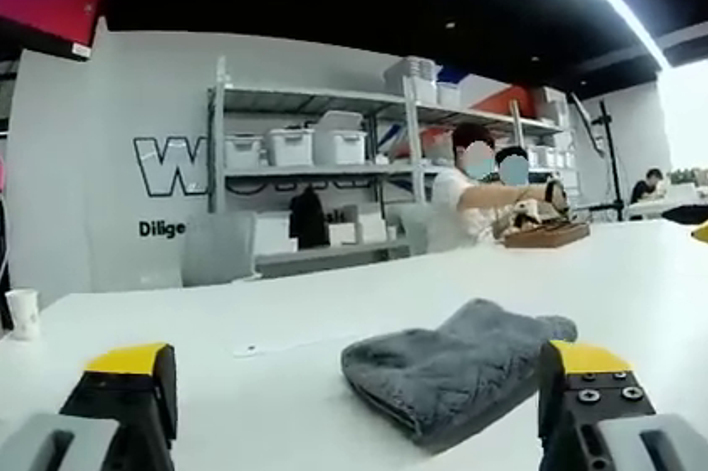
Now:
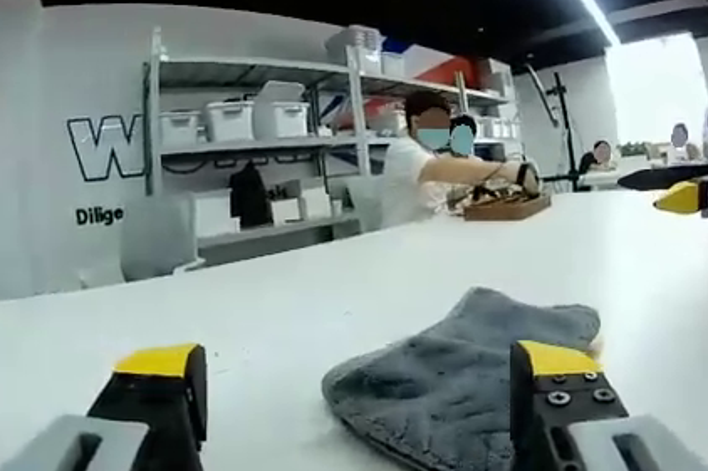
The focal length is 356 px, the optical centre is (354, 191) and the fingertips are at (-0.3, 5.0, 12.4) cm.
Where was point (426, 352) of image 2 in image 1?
[420, 339]
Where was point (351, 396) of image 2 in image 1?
[358, 362]
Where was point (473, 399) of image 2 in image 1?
[436, 367]
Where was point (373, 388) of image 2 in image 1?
[375, 358]
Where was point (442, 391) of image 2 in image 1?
[422, 363]
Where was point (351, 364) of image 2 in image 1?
[362, 342]
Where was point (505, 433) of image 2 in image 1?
[458, 394]
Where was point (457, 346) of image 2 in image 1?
[442, 336]
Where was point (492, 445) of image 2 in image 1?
[442, 398]
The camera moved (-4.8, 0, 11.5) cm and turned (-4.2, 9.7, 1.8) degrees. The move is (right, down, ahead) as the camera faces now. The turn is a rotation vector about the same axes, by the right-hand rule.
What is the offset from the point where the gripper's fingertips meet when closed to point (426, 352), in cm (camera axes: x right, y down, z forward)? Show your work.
In image 1: (420, 339)
Lens distortion: significant, but it mostly cancels in the depth
With the camera's turn undone = (420, 339) rotated by (4.2, -9.7, -1.8) degrees = (362, 306)
Parallax in x = 362 - 426 = -64 px
Pixels from centre = 362 - 354 = 8 px
Depth = (focal length * move right - pixels from centre * move ahead) / parallax = (356 * (-4.8) - 8 * 11.5) / (-64) = (-1708.8 - 92) / (-64) = -1800.8 / (-64) = 28.1 cm
Right of the camera: about 6.3 cm
Down from the camera: about 14.0 cm
From the fingertips = (right, down, depth) - fingertips = (6.3, 14.0, 28.1) - (-0.3, 5.0, 12.4) = (6.6, 9.0, 15.7) cm
Would the fingertips close on that exact spot? no
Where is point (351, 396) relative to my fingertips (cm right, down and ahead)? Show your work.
In image 1: (358, 362)
Lens distortion: too large to triangulate
Depth by eye: about 23.7 cm
Right of the camera: about -0.2 cm
Down from the camera: about 15.5 cm
From the fingertips = (right, down, depth) - fingertips = (-0.2, 15.5, 23.7) - (-0.3, 5.0, 12.4) = (0.1, 10.5, 11.3) cm
Would the fingertips close on that exact spot? no
